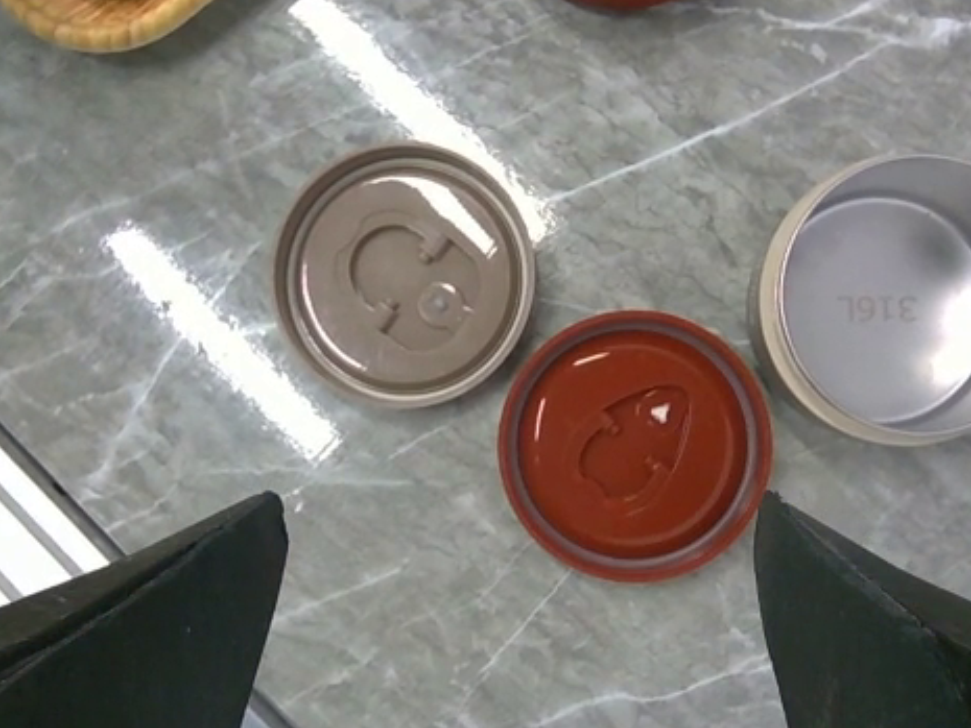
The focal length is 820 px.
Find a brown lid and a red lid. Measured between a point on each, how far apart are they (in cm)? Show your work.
Brown lid: pixel (406, 257), depth ≈ 37.0 cm
Red lid: pixel (637, 441), depth ≈ 36.5 cm
Offset in the image plane ≈ 13.3 cm
Depth offset = 37.0 − 36.5 = 0.5 cm
Straight-line distance = √(offset in the image plane² + depth offset²) = √(13.3² + 0.5²) = 13.3 cm
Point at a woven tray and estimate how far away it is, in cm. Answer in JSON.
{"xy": [80, 21], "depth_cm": 35.8}
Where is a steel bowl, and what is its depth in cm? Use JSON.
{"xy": [911, 288], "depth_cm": 35.9}
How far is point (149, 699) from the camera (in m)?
0.100
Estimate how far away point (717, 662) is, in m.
0.371
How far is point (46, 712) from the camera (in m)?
0.079
